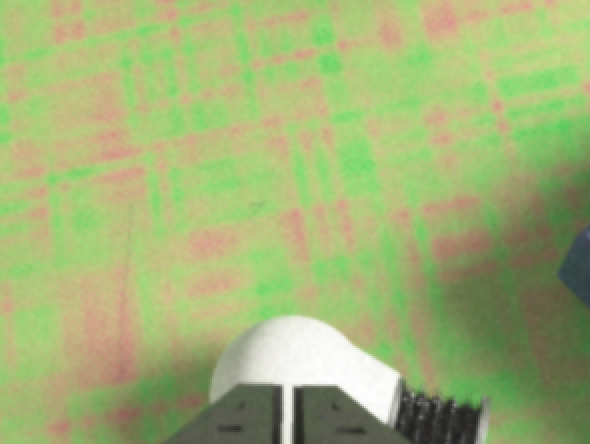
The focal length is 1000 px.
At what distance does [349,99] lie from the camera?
0.220m

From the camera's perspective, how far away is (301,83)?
0.729 feet

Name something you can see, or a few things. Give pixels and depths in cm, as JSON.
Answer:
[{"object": "bulb", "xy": [363, 377], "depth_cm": 17.7}]

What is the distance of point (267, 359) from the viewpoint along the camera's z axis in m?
0.175

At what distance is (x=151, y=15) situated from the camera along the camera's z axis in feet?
0.761
